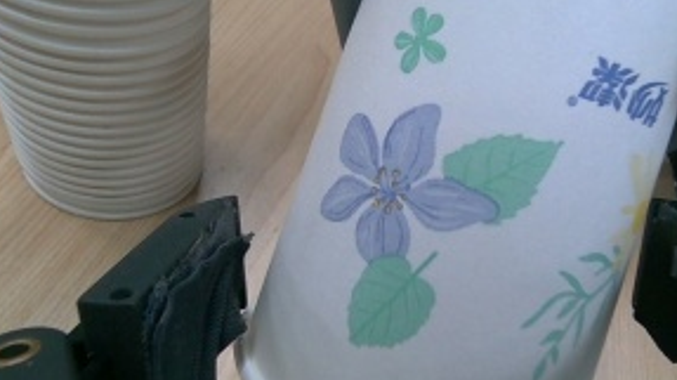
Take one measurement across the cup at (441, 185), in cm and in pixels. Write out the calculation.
Real span ≈ 5.7 cm
Edges: (311, 148), (635, 242)
Span in the image = √((635 − 311)² + (242 − 148)²) = 337 px
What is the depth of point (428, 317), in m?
0.08
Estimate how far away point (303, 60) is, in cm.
30.7
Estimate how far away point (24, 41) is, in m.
0.14
